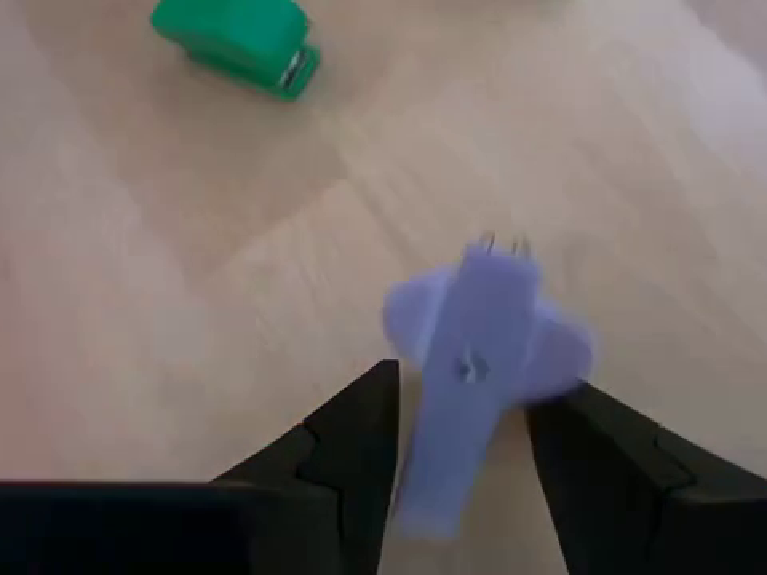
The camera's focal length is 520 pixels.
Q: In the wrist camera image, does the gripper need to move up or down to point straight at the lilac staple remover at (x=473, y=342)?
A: In image space, the end effector points at the lilac staple remover at (x=473, y=342) after moving up.
